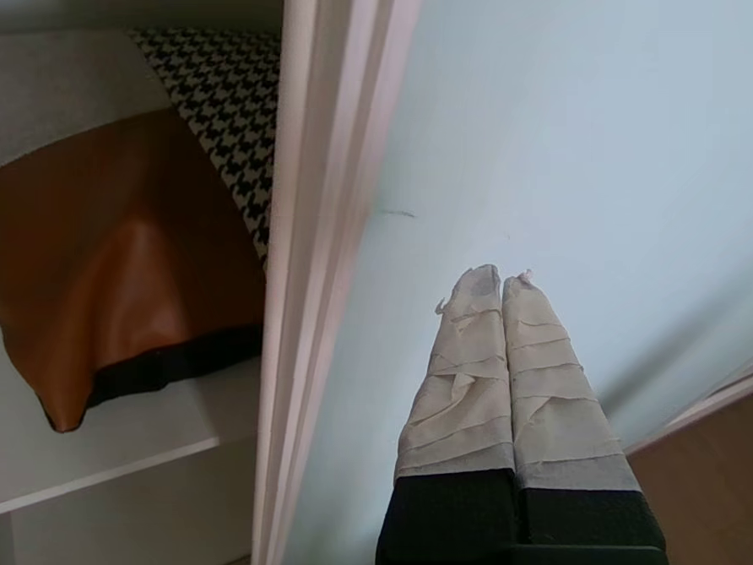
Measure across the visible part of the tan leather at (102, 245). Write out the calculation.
Real size: about 19.1 cm
Edges: (47, 146), (159, 346)
Size in the image = sqrt((159 - 47)^2 + (346 - 146)^2) = 229 px
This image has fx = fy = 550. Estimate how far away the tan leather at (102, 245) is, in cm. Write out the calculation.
Depth = focal length * real size / size in the image = 550 * 19.1 / 229 = 45.9 cm
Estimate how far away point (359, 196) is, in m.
0.16
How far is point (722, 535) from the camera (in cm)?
119.3
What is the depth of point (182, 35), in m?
0.57
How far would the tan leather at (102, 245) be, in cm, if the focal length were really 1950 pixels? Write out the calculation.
Depth = focal length * real size / size in the image = 1950 * 19.1 / 229 = 162.6 cm
